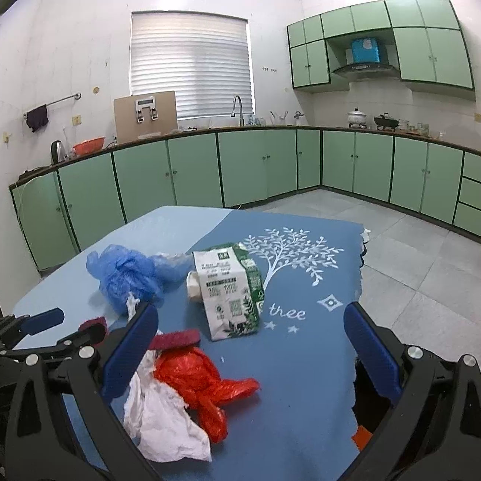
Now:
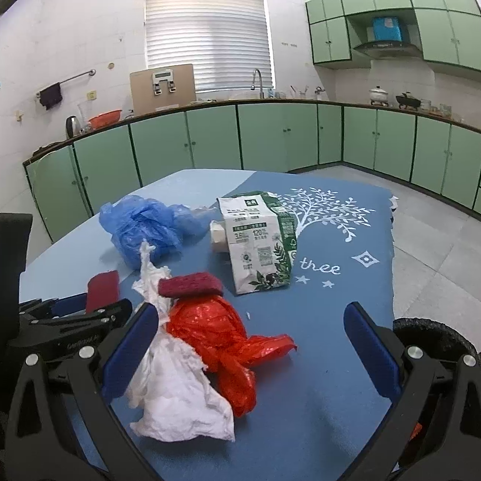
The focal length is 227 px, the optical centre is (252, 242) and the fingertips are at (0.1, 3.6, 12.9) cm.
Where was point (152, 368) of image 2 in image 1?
[144, 406]
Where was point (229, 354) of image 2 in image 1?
[205, 395]
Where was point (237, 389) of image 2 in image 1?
[212, 422]
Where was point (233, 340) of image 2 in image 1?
[209, 383]
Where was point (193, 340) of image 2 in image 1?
[175, 385]
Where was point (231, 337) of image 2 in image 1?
[207, 380]
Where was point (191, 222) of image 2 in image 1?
[170, 271]
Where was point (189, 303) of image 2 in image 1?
[170, 356]
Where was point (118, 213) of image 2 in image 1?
[104, 262]
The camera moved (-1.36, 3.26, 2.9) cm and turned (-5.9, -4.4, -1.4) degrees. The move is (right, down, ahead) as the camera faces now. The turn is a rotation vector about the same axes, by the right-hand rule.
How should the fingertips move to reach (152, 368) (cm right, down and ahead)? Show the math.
Match in image 1: (144, 406)
Lens distortion: too large to triangulate
Depth ≈ 10.9 cm
Right of the camera ≈ -5.8 cm
Down from the camera ≈ 7.4 cm
From the fingertips = (right, down, depth) - fingertips = (-5.8, 7.4, 10.9) - (0.1, 3.6, 12.9) = (-5.9, 3.8, -2.0) cm
Would the fingertips close on that exact spot? no
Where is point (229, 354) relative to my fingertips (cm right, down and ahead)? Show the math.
Match in image 1: (205, 395)
Lens distortion: too large to triangulate
Depth ≈ 12.8 cm
Right of the camera ≈ -1.4 cm
Down from the camera ≈ 6.9 cm
From the fingertips = (right, down, depth) - fingertips = (-1.4, 6.9, 12.8) - (0.1, 3.6, 12.9) = (-1.5, 3.3, -0.1) cm
Would the fingertips close on that exact spot? no
